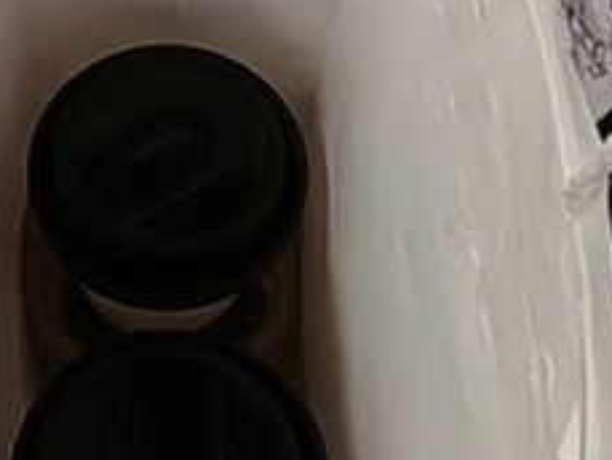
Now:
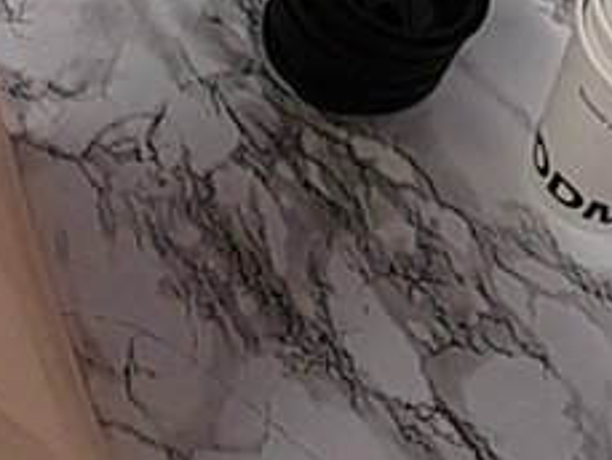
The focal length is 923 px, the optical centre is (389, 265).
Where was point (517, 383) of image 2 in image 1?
out of view
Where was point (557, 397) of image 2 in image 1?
out of view
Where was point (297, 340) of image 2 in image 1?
out of view
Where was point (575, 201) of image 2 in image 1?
out of view
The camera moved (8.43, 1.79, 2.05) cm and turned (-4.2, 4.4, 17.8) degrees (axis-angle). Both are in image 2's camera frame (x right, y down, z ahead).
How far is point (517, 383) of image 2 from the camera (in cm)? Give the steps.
Same point in image 1: out of view, so can't triangulate
Estimated depth ≈ 38.5 cm
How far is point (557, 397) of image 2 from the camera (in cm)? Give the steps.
Same point in image 1: out of view, so can't triangulate
Estimated depth ≈ 38.6 cm
